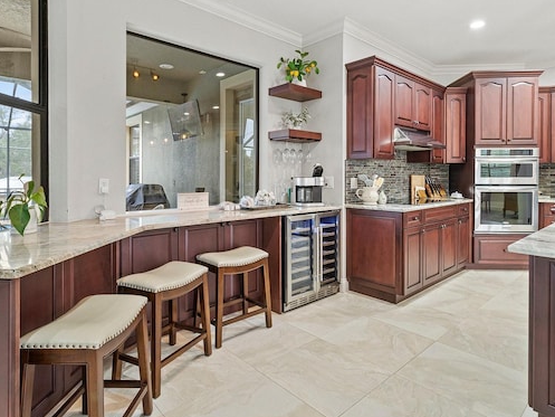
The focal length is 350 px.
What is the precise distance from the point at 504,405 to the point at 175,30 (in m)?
3.61

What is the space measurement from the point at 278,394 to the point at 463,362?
1.29 meters

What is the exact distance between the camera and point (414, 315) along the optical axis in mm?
3210

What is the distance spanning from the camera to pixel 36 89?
2348mm

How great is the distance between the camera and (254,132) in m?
3.87

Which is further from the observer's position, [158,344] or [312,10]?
[312,10]

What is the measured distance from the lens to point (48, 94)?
7.86ft

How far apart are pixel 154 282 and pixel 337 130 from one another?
8.70ft

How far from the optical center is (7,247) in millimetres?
1553

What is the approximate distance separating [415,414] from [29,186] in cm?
243

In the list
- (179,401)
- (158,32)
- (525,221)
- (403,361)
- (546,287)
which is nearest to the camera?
(546,287)

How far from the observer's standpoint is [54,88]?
239 cm

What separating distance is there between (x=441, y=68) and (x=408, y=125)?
1866 mm

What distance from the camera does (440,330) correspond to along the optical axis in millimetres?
2895

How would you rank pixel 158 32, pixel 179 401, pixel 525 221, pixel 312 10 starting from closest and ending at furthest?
pixel 179 401
pixel 158 32
pixel 312 10
pixel 525 221

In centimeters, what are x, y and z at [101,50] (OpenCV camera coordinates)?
(-136, -121, 262)

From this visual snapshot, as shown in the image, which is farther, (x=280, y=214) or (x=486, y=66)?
(x=486, y=66)

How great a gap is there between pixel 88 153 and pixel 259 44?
219 cm

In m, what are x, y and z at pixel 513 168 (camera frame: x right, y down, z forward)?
(3.11, -0.54, 4.62)

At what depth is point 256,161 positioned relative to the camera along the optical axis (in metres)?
3.87

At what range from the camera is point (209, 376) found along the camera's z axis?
86.6 inches

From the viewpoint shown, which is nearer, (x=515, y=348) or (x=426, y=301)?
(x=515, y=348)

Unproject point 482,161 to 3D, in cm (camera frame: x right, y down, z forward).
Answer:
(276, -64, 470)
